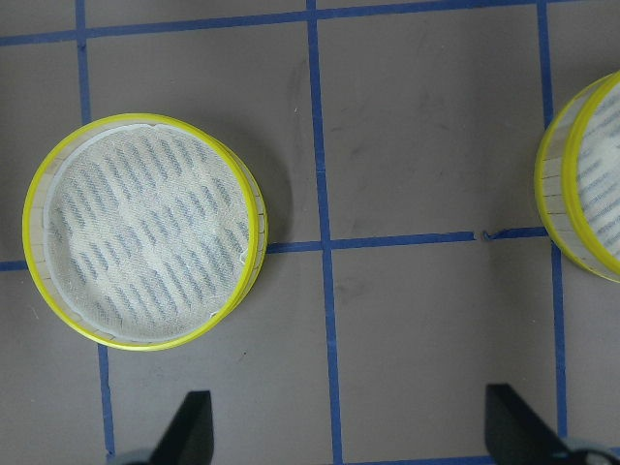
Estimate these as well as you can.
Question: Can you tell how far the surface at (278,317) is from the camera (centimeters)? Digits only.
Answer: 47.2

Question: Please tell me the depth of the surface at (602,25) as seen from the camera. In centimeters, please. Digits only.
Answer: 45.7

Question: Please estimate how far the surface at (171,188) lies from the surface at (480,170). In centimeters, please. Digits only.
Answer: 31.5

Question: Depth of the surface at (171,188) from the viewer (centimeters)? Digits only.
Answer: 44.6

